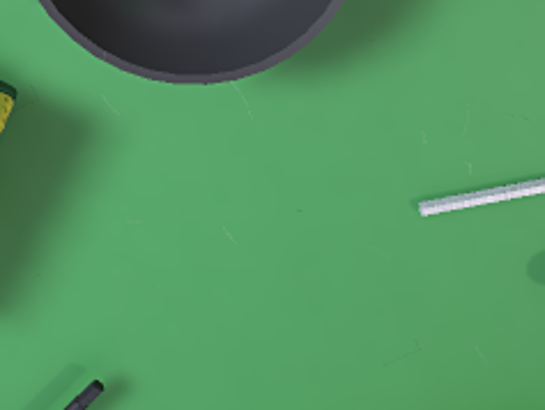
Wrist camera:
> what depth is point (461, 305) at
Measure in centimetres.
It's roughly 39.3 cm from the lens.
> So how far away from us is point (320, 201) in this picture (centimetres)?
Looks like 37.0 cm.
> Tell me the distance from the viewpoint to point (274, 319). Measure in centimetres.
Looks like 39.5 cm.
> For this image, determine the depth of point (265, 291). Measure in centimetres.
Roughly 38.9 cm.
